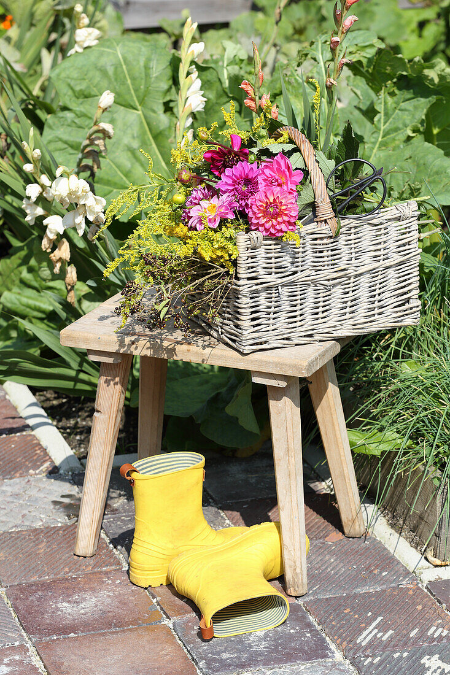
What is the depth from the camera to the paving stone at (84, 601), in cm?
303.1
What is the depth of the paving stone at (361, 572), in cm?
313.8
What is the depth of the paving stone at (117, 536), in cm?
322.0
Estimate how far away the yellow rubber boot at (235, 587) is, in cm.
300.7
